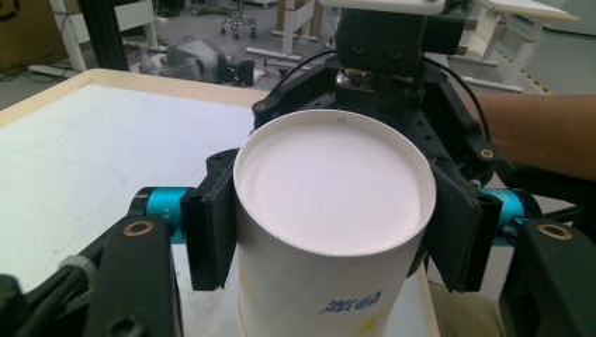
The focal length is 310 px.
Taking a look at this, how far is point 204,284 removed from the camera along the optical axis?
8.2 centimetres

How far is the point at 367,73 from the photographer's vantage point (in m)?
0.173

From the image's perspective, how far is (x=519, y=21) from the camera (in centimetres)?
257.9

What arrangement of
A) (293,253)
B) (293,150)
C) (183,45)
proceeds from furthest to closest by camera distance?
(183,45) > (293,150) > (293,253)

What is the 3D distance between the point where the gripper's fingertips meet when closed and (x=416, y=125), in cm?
7.6

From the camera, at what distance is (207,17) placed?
3.637 m

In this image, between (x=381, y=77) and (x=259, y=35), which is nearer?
(x=381, y=77)

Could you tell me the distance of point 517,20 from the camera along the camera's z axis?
2.606m

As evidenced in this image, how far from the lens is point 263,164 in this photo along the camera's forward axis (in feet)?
0.302

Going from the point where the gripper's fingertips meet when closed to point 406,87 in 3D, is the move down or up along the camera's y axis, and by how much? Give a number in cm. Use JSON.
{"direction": "up", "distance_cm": 5.1}

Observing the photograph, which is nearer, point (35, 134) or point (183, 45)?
point (35, 134)

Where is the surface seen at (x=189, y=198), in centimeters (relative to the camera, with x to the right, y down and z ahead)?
(-2.7, 0.8, 7.5)

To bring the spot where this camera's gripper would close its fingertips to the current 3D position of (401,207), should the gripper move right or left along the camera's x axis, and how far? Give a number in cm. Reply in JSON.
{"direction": "right", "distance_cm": 1.9}

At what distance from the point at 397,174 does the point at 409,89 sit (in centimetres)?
9.1

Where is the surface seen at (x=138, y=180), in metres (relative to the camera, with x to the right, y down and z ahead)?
(-0.174, 0.013, 0.331)

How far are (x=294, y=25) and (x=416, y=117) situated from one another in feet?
8.625

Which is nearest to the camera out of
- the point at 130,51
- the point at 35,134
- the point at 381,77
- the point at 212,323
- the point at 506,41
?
the point at 381,77

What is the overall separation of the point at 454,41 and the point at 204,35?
129.84 inches

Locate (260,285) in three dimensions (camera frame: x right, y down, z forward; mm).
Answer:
(-11, 33, 86)

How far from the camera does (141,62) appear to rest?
78.68 inches

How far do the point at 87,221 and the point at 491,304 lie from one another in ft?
1.430

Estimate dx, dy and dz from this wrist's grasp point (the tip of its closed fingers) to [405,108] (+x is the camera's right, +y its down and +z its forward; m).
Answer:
(0.049, -0.040, 0.053)

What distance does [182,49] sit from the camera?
1843mm

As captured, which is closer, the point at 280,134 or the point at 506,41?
the point at 280,134

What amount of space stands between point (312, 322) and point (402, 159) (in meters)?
0.055

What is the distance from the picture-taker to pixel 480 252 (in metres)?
0.074

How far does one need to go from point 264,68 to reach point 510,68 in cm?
202.5
